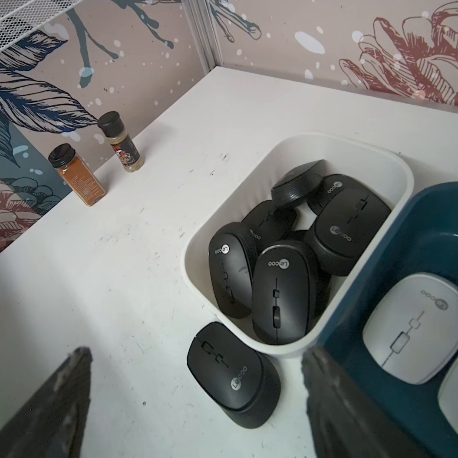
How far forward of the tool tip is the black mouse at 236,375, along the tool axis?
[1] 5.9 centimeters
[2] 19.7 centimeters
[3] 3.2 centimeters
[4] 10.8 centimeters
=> [4]
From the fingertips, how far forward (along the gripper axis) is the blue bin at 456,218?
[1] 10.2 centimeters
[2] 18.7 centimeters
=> [2]
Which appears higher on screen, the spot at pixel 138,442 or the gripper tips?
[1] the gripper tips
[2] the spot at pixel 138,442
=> [1]
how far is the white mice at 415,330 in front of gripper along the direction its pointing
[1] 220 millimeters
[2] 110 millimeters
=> [2]
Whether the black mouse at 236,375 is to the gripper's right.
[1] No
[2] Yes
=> [2]
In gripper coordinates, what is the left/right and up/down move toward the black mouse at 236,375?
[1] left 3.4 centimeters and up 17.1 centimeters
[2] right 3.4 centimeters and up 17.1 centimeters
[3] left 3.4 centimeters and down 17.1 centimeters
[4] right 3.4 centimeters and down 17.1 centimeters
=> [4]
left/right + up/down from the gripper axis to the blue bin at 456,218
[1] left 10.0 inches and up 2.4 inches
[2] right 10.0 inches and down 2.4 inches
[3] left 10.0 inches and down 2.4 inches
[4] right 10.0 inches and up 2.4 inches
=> [2]
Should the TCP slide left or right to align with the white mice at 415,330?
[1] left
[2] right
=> [2]
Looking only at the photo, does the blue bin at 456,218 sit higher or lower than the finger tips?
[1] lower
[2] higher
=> [2]
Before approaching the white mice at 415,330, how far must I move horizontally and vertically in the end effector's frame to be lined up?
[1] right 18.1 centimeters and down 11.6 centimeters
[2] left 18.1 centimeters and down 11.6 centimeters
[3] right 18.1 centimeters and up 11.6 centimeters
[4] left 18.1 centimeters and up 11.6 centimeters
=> [1]
